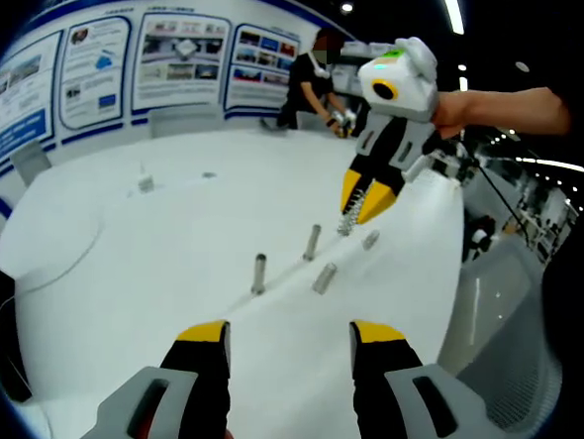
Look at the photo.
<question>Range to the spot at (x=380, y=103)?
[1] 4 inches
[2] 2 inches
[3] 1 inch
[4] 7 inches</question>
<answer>[4] 7 inches</answer>
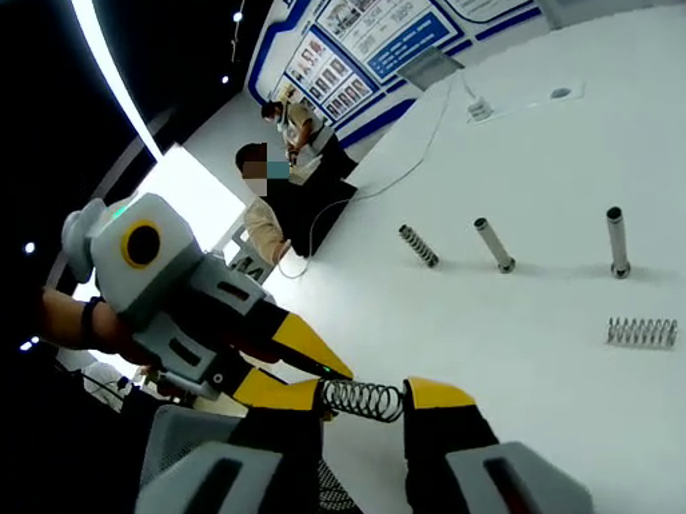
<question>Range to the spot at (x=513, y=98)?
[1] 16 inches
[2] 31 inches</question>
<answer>[1] 16 inches</answer>
